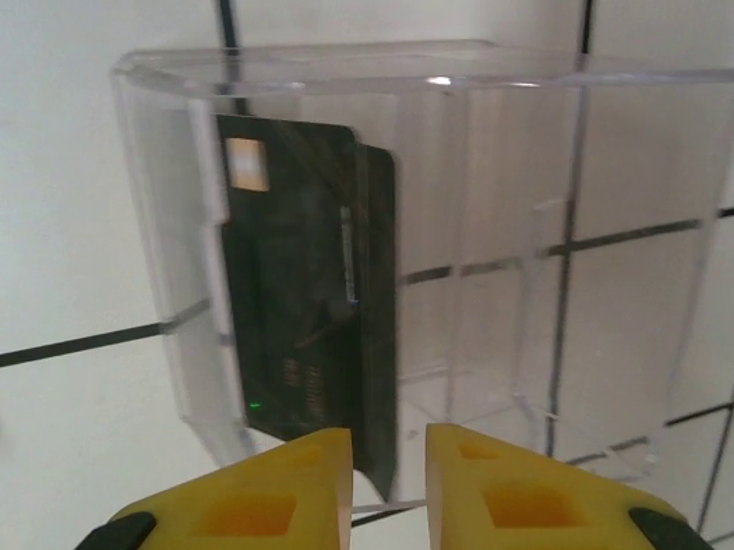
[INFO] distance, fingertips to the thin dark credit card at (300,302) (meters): 0.040
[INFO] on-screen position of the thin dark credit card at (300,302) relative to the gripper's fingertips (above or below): above
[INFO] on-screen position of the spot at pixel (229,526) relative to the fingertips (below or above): below
